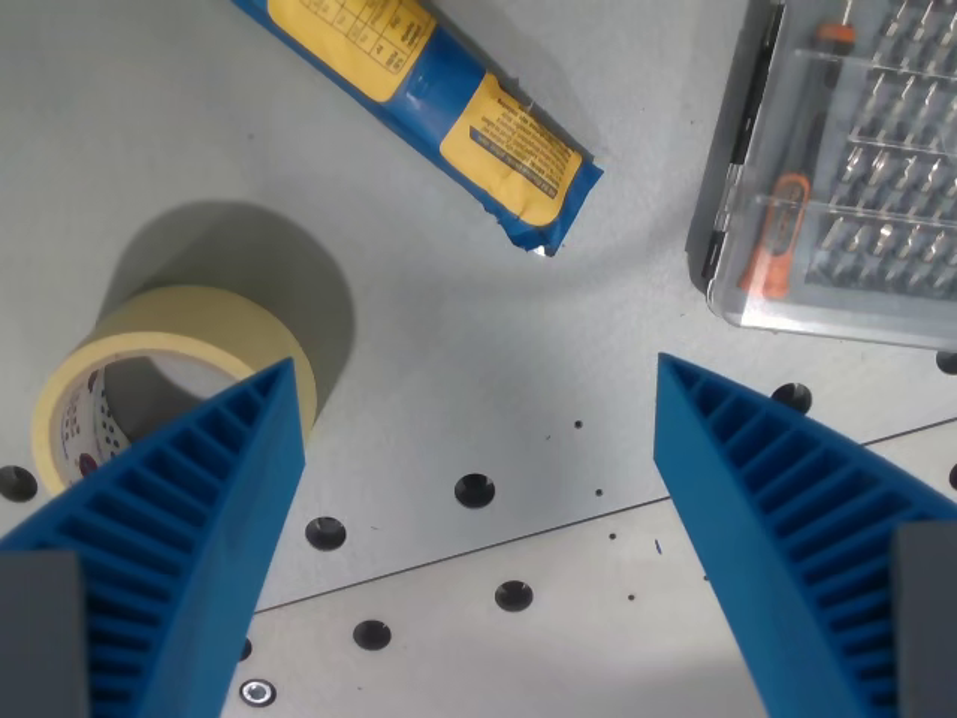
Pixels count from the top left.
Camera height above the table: 339mm
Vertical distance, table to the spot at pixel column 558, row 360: 0mm
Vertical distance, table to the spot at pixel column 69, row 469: 45mm
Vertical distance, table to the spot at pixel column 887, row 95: 18mm
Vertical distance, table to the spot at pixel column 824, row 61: 17mm
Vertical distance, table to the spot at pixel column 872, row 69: 18mm
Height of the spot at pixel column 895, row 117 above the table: 18mm
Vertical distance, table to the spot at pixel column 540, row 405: 0mm
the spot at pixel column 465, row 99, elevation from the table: 27mm
